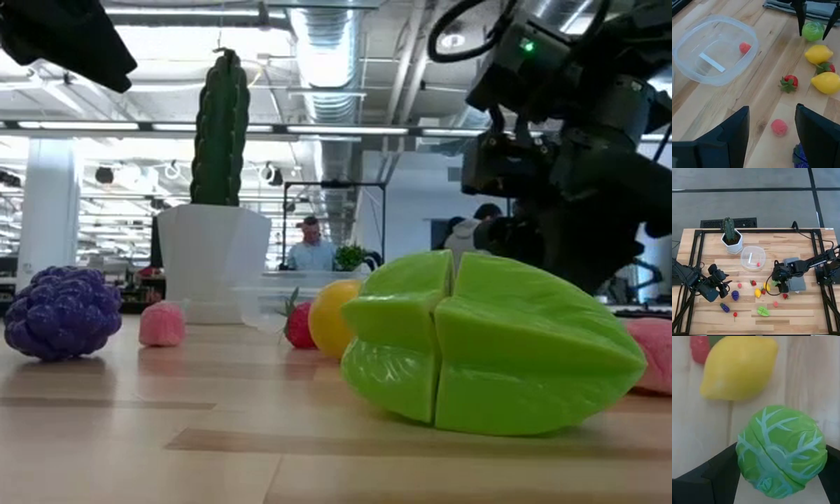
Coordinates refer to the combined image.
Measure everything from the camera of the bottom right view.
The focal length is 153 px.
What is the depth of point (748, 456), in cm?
8.1
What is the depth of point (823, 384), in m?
0.125
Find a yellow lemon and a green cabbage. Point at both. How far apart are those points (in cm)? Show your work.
Yellow lemon: pixel (737, 368), depth ≈ 9.4 cm
Green cabbage: pixel (781, 452), depth ≈ 7.4 cm
Gap in the image plane ≈ 5.4 cm
Depth gap = 9.4 - 7.4 = 2.0 cm
Total distance = sqrt(gap in the image plane^2 + depth gap^2) = sqrt(5.4^2 + 2.0^2) = 5.8 cm
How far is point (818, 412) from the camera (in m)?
0.122
